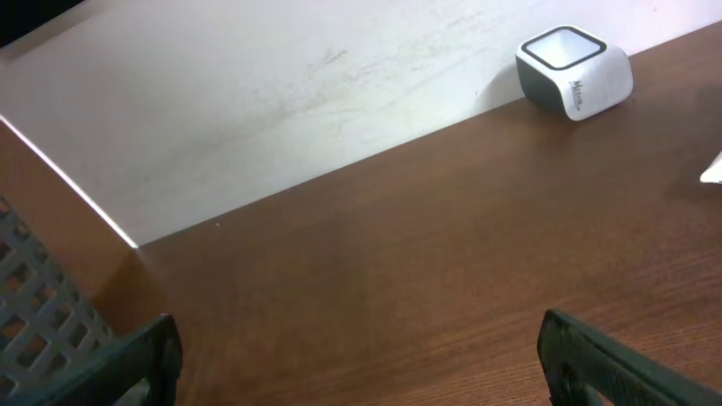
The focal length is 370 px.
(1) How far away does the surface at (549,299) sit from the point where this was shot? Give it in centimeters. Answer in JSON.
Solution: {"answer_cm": 27.1}
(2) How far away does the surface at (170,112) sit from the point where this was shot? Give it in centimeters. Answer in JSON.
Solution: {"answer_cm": 58.9}
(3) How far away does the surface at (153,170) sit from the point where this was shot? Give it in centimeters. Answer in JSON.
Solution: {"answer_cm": 64.3}
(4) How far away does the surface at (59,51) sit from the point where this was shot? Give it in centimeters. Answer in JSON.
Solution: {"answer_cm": 54.1}
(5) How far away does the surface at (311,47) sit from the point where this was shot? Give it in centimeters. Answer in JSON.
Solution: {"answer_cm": 54.0}
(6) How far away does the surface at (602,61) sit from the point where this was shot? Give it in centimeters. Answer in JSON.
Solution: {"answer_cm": 42.5}
